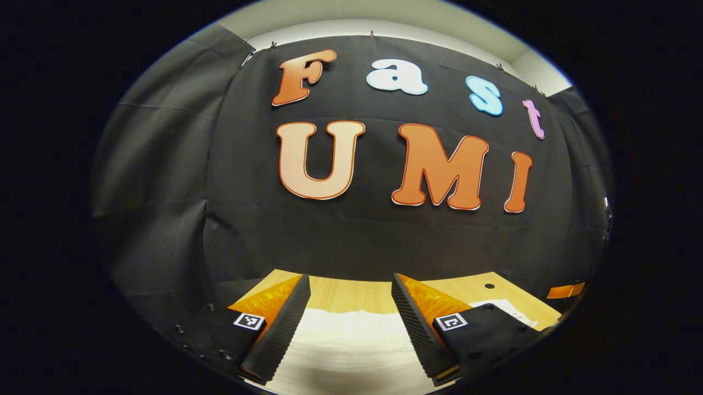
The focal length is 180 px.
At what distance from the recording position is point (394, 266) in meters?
0.62

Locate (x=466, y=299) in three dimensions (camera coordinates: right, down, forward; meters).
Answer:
(0.431, 0.418, 0.458)

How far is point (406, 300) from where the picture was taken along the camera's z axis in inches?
3.83

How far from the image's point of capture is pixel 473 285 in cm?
54.4

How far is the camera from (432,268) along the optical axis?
0.59 metres

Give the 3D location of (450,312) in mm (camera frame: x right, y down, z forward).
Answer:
(57, 73, 69)

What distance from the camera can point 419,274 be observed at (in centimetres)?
60.7

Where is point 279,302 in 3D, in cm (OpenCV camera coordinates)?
(-4.7, 7.5, 9.1)

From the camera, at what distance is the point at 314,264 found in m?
0.64

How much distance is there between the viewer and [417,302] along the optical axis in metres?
0.09

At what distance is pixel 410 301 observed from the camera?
92 millimetres

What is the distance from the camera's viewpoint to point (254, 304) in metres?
0.08
